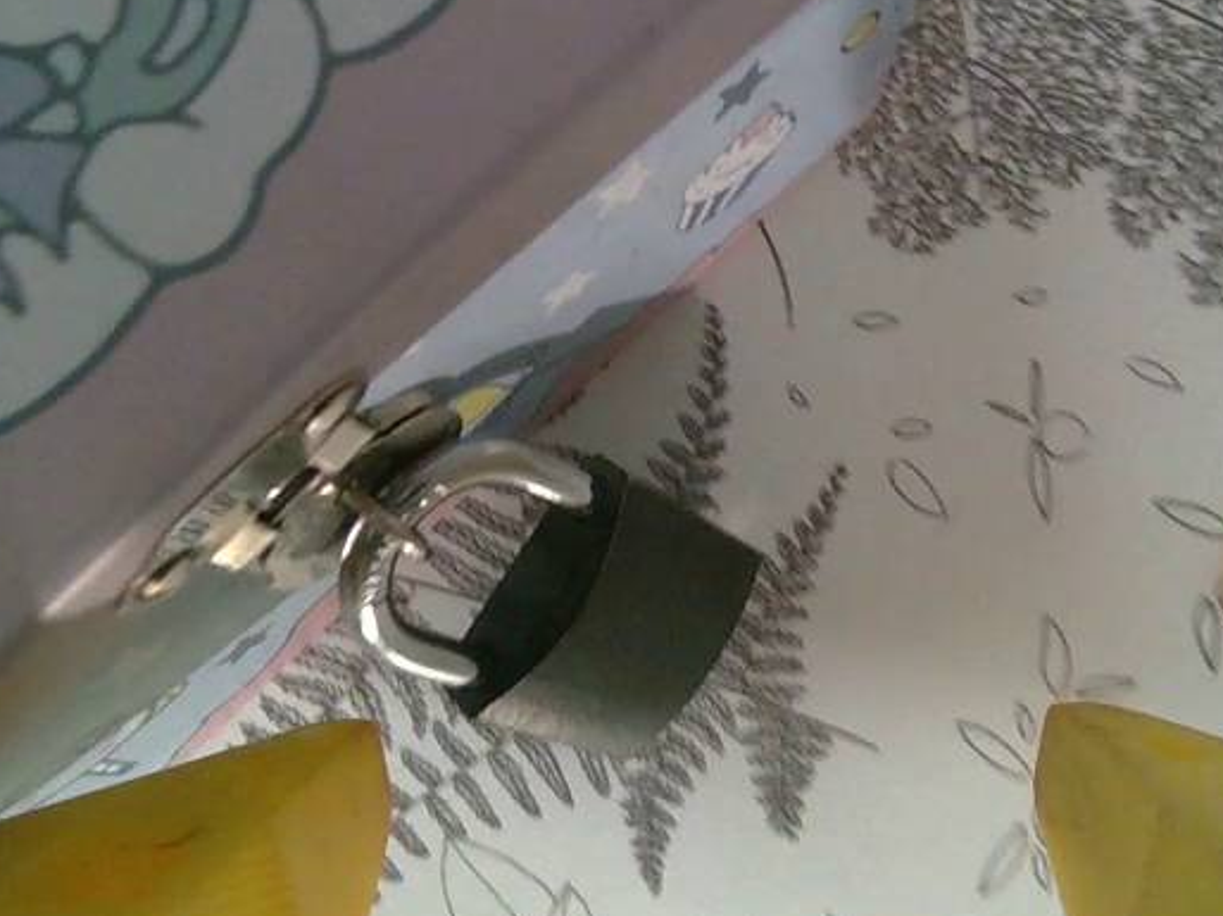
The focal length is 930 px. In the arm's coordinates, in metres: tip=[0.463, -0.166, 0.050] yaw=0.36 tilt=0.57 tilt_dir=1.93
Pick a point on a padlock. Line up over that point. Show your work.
Padlock: at (603, 605)
Where the gripper would land: (709, 701)
Offset right in the picture ≈ -0.011 m
Offset up in the picture ≈ 0.016 m
Picture right, in the arm's axes = (cos(yaw), sin(yaw)) = (cos(0.36), sin(0.36)) = (0.936, 0.352)
Picture up, in the arm's axes = (-sin(yaw), cos(yaw)) = (-0.352, 0.936)
Move = offset right × picture right + offset up × picture up = -0.011 × (0.936, 0.352) + 0.016 × (-0.352, 0.936) = (-0.016, 0.011) m
New position = tip + move = (0.463, -0.166) + (-0.016, 0.011) = (0.447, -0.155) m
Distance to move = √((-0.016)² + 0.011²) = 0.019 m
Lined up before moving (within 0.02 m)? 0.019 < 0.02, so yes
